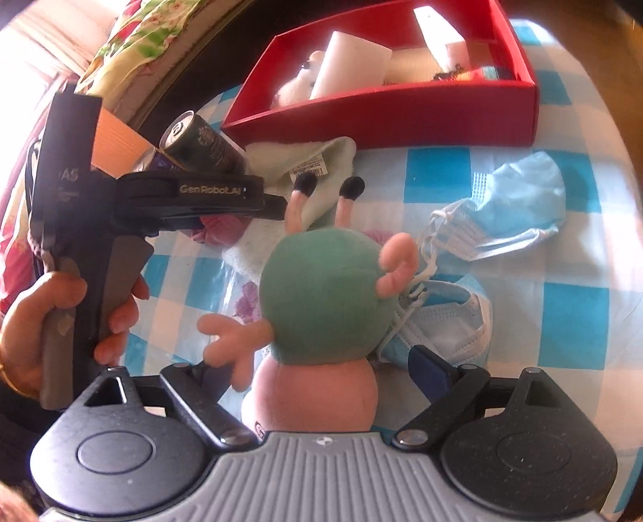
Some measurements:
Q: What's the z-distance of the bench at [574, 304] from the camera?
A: 14 centimeters.
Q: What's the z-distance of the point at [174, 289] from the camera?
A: 32 centimeters.
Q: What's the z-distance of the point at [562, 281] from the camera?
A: 15 centimeters.
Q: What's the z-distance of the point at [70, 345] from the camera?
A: 12 centimeters.
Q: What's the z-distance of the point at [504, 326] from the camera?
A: 17 centimeters.
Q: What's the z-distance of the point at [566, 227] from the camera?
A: 16 centimeters.
